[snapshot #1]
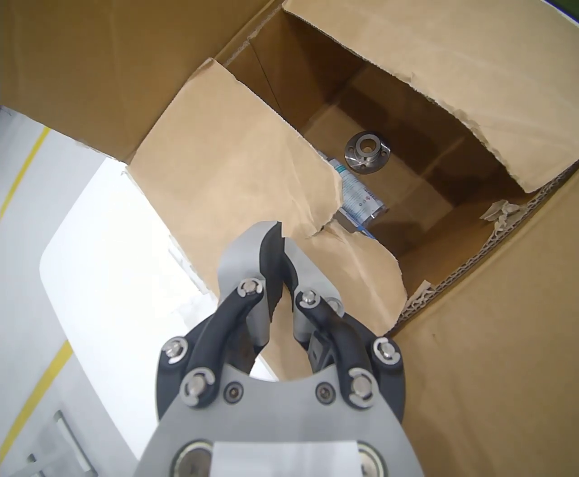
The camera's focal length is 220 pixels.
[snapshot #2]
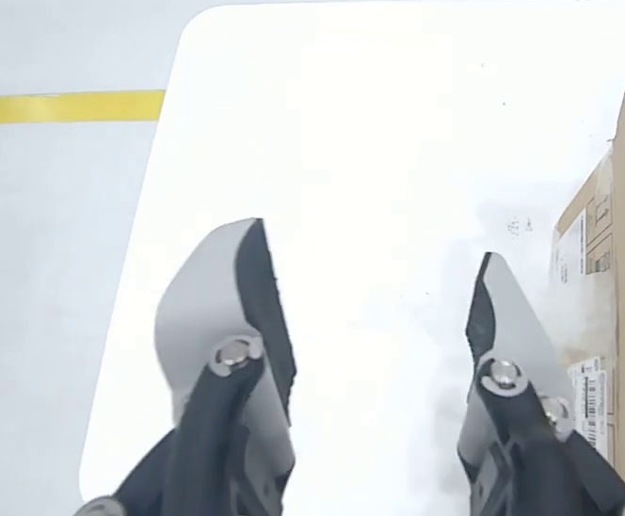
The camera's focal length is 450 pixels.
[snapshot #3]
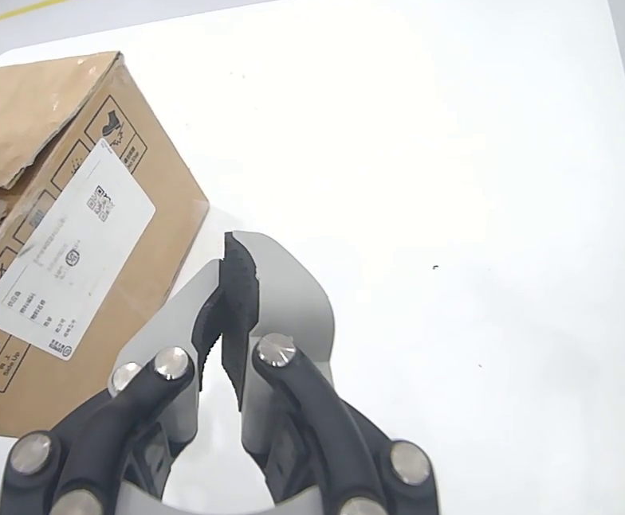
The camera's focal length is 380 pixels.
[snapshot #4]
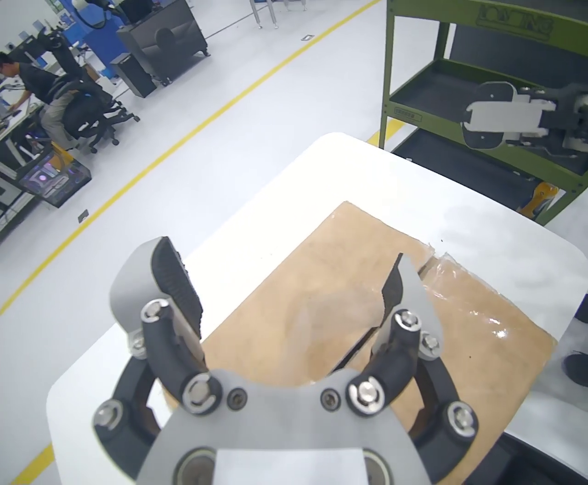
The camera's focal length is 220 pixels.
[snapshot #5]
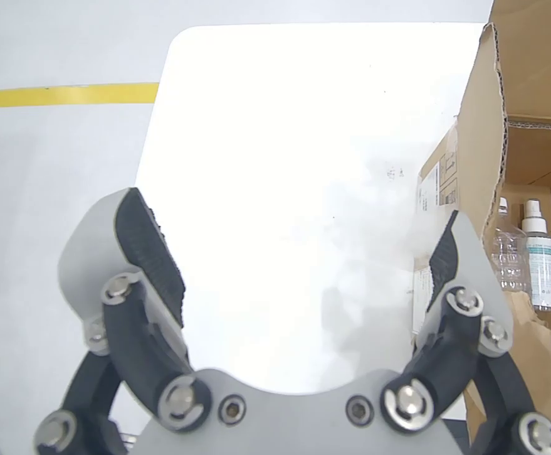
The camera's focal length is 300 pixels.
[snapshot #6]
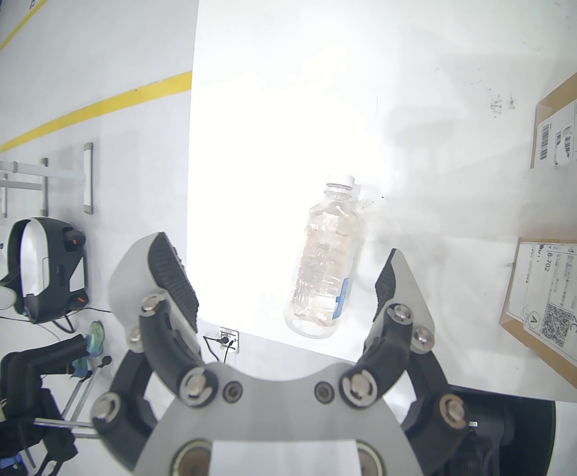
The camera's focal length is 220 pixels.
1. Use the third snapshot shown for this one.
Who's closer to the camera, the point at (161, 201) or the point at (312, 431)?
point at (312, 431)
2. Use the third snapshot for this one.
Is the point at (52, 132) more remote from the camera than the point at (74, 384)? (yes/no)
no
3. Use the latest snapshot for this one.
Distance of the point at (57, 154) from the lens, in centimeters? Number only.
154.6
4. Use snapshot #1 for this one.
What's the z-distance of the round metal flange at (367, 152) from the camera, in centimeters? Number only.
28.0
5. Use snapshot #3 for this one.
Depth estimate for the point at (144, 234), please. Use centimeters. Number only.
26.4
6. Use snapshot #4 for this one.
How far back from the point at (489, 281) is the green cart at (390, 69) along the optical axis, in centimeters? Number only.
37.7
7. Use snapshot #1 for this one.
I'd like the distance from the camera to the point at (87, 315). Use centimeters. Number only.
40.9
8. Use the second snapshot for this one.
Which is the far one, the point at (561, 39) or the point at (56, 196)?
point at (56, 196)
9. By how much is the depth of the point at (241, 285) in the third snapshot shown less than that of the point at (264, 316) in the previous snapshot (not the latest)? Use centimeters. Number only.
31.3
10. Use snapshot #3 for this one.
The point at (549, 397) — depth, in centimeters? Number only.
24.6
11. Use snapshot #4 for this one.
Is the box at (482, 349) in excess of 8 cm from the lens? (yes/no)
yes
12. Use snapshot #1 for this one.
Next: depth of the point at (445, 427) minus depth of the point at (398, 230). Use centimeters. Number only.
-17.2
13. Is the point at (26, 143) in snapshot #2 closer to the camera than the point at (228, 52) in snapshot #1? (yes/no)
no
